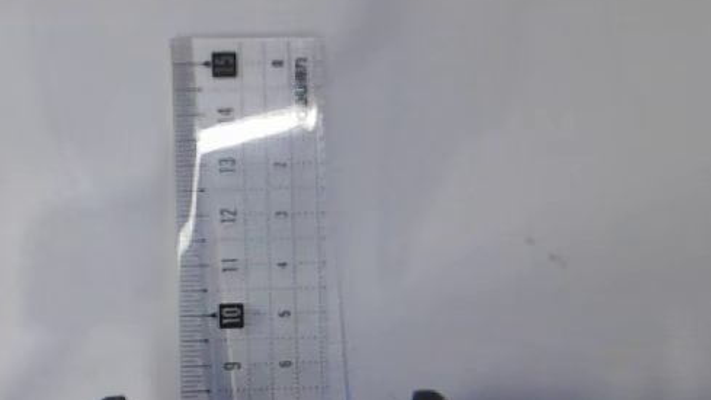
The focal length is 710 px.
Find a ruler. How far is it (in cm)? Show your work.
Pixel: (262, 365)
Edge pixels: (181, 341), (340, 337)
Size in pixels = √((340 − 181)² + (341 − 337)²) = 159 px
True size ≈ 3.3 cm
Depth = focal length × true size / size in pixels = 710 × 3.3 / 159 = 14.7 cm
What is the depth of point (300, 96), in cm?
14.4
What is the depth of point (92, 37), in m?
0.142
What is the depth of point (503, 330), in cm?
15.3
